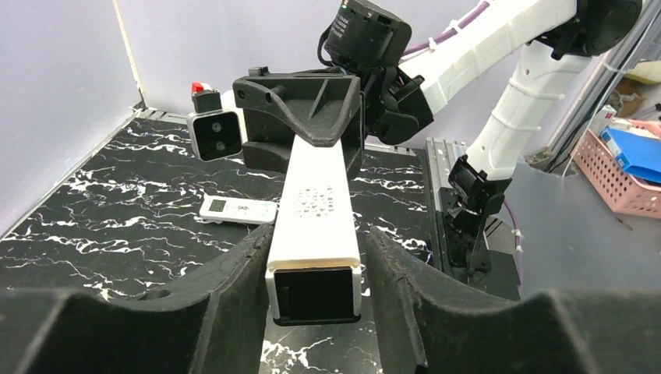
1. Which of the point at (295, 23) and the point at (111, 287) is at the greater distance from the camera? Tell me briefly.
The point at (295, 23), I'd say.
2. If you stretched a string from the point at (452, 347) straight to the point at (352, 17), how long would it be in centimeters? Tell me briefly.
29.6 cm or so.
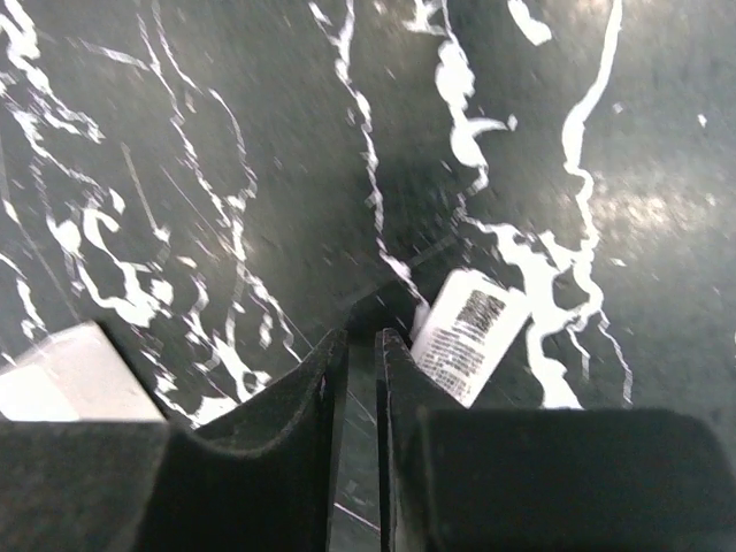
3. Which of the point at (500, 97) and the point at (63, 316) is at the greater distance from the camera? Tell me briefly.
The point at (63, 316), I'd say.
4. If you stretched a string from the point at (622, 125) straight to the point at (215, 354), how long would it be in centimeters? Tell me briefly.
13.8 cm or so.
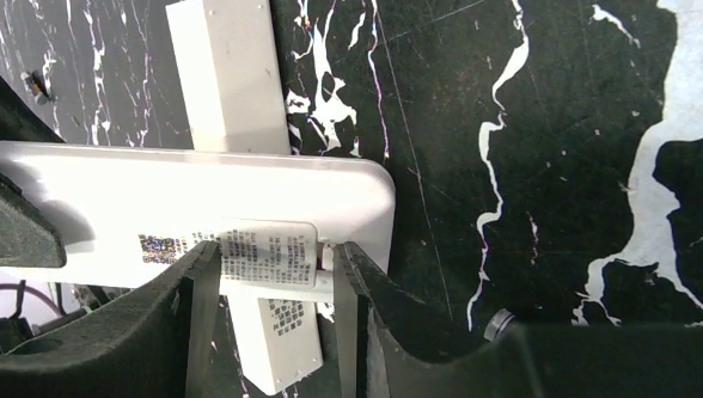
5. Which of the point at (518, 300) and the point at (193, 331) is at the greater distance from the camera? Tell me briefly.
The point at (518, 300), I'd say.
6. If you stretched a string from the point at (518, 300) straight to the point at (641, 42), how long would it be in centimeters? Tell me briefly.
6.9 cm or so.
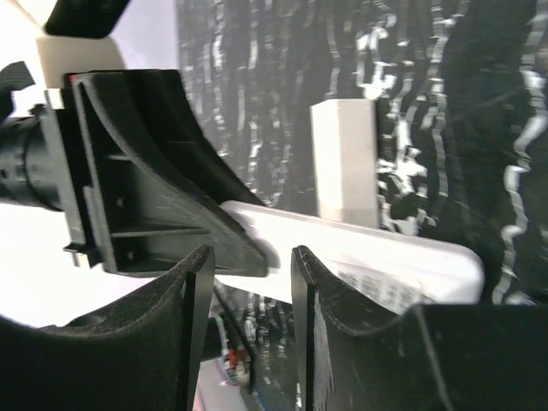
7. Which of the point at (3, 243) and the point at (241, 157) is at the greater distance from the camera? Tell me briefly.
The point at (3, 243), I'd say.
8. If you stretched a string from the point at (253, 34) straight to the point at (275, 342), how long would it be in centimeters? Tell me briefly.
32.0 cm or so.
